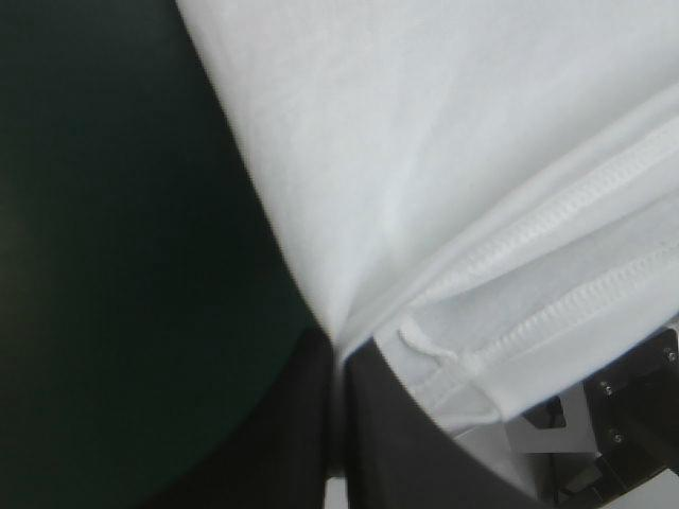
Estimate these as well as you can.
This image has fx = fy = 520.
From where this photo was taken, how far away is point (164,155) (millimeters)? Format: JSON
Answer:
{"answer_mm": 172}
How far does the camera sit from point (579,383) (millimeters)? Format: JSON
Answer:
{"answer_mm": 331}
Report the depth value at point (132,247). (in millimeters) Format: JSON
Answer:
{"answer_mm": 177}
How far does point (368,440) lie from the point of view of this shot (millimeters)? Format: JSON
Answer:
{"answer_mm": 74}
